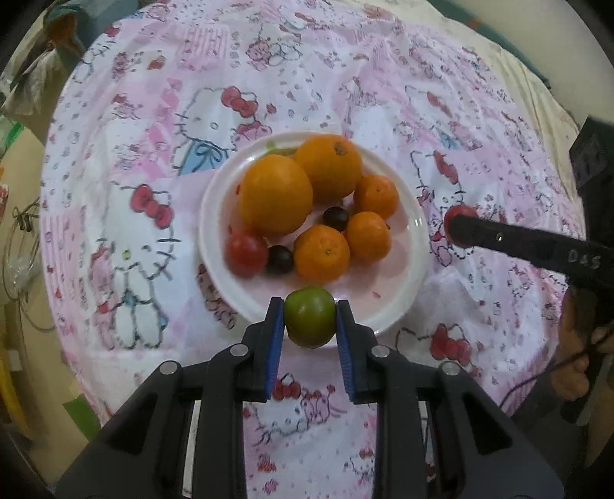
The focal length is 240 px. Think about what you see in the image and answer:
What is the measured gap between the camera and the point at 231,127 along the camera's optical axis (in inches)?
8.47

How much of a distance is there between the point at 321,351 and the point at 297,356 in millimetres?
19

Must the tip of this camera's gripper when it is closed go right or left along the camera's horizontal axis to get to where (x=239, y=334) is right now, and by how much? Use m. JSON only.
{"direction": "left", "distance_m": 0.051}

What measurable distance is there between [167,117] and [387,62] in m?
0.374

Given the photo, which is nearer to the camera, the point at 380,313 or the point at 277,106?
the point at 380,313

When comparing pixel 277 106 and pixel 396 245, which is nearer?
pixel 396 245

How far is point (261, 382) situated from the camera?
0.066 metres

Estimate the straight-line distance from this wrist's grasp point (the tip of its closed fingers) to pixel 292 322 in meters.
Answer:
0.019

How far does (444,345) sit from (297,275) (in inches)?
6.37

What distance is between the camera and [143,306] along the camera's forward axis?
5.24 inches

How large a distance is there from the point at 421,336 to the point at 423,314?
2.1 centimetres

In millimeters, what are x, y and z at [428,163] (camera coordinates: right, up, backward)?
(142, 98, -242)

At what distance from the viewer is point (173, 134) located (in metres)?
0.195

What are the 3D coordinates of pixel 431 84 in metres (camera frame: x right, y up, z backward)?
(0.227, 0.297, -0.314)

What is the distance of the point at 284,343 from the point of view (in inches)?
6.74

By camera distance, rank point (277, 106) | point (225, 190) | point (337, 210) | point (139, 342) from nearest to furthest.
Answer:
point (139, 342) → point (225, 190) → point (337, 210) → point (277, 106)

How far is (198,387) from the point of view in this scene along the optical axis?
2.45 inches

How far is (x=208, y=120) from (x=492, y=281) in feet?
1.218

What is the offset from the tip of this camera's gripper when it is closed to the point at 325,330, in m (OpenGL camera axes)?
(0.009, -0.007, 0.018)

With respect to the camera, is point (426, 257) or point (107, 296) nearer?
point (107, 296)

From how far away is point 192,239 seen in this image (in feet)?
0.552

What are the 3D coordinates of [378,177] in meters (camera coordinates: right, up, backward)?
(0.064, 0.062, -0.202)

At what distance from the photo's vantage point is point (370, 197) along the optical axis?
196mm

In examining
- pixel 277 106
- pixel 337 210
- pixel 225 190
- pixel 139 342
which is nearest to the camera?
pixel 139 342

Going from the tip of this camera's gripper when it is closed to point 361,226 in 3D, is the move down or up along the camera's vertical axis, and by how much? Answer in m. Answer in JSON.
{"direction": "up", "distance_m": 0.050}

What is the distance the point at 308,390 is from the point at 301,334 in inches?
3.38

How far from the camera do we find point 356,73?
0.274 m
